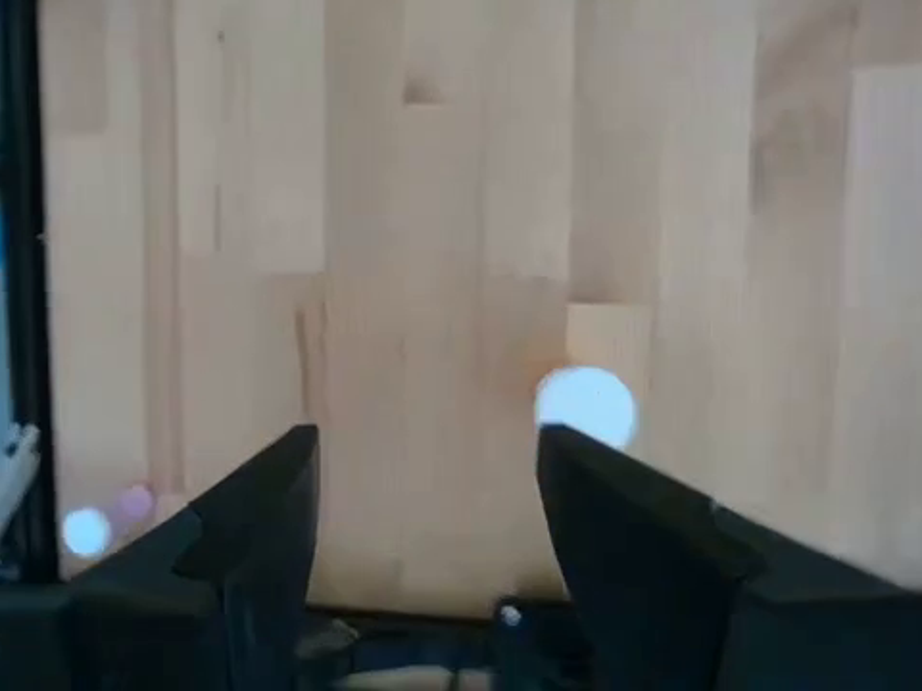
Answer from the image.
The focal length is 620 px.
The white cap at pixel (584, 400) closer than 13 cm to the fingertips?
No
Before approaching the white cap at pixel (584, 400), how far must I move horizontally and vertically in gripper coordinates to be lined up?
Right 8.5 cm, down 7.1 cm
